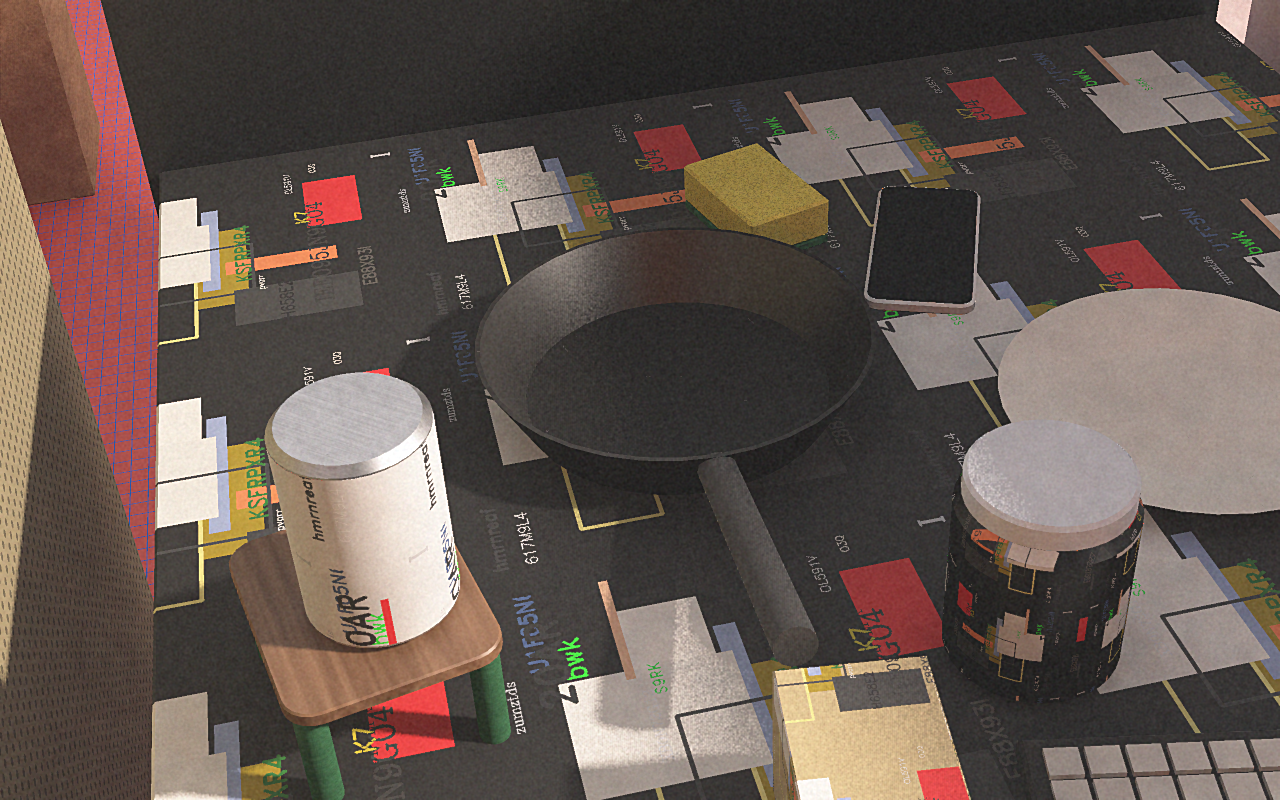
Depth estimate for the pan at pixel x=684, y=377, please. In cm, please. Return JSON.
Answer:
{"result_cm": 103.2}
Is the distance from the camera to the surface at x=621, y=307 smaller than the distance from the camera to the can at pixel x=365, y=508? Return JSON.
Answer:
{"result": false}
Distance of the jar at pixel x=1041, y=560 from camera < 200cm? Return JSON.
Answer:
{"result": true}
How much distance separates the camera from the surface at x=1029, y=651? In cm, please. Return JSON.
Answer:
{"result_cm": 78.6}
